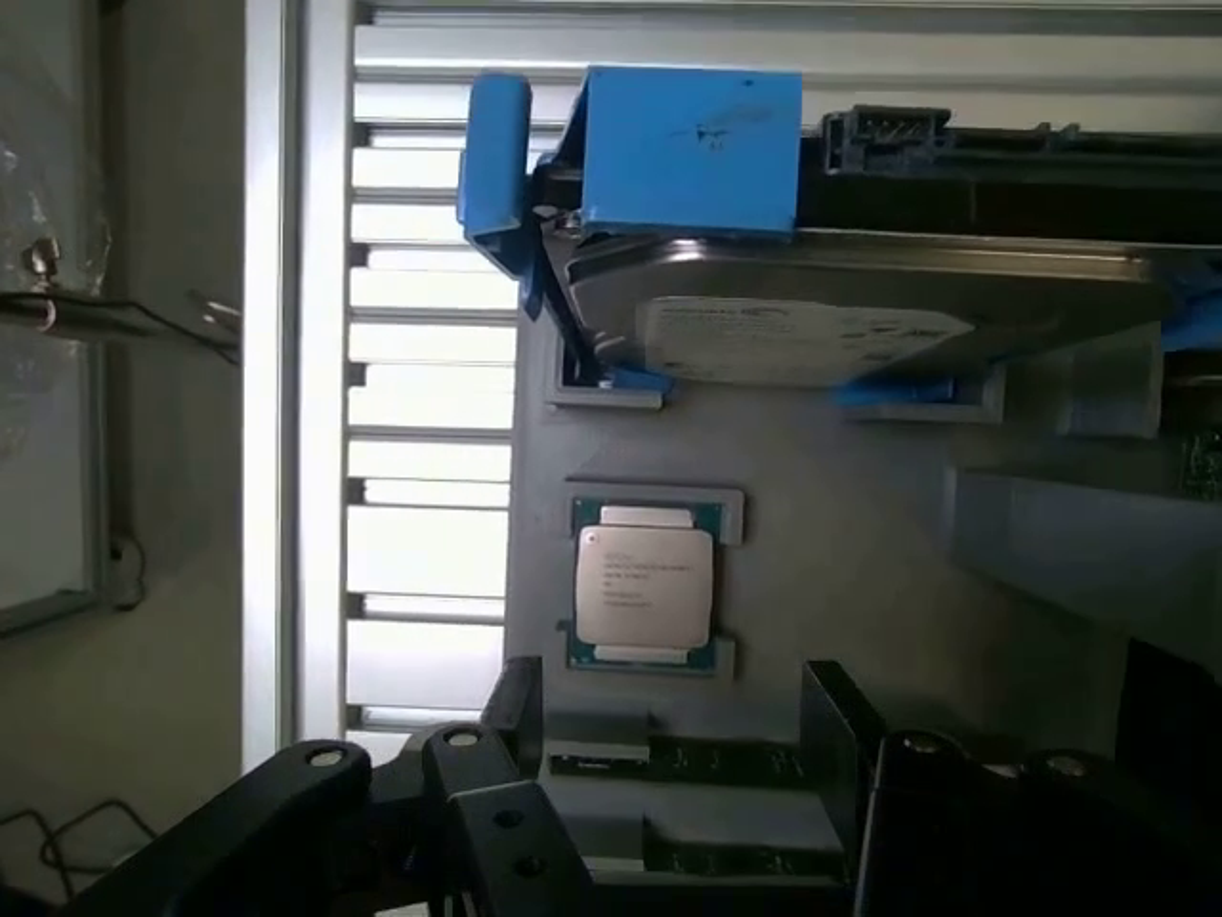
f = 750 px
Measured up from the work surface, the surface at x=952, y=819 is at 15.5 cm.
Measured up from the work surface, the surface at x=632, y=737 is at 2.0 cm.
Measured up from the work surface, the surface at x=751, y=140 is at 15.7 cm.
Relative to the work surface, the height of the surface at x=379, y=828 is 15.7 cm.
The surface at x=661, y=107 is 15.7 cm above the work surface.
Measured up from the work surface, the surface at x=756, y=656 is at 0.0 cm.
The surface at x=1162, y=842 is 16.5 cm above the work surface.
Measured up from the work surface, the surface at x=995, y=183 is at 15.1 cm.
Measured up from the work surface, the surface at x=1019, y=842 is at 15.3 cm.
